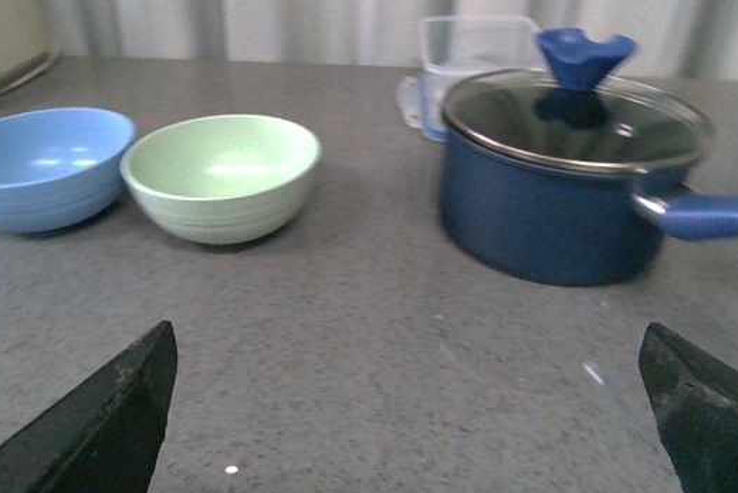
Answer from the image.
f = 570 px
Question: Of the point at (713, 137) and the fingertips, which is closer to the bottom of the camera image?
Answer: The fingertips are closer to the bottom edge than the point at (713, 137).

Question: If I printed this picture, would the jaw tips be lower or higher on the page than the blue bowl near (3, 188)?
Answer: The jaw tips are lower in the picture.

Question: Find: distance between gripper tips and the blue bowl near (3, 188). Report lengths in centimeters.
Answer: 34 cm, roughly.

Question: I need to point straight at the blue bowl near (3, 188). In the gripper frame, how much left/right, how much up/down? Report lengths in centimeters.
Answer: Move 23 cm left and 9 cm down.

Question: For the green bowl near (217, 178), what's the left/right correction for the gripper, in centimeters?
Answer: 11 cm left.

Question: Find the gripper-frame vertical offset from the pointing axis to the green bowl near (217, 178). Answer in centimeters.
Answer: Move the gripper 14 cm down.

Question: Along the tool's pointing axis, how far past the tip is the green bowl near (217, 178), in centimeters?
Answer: Close to 33 cm.

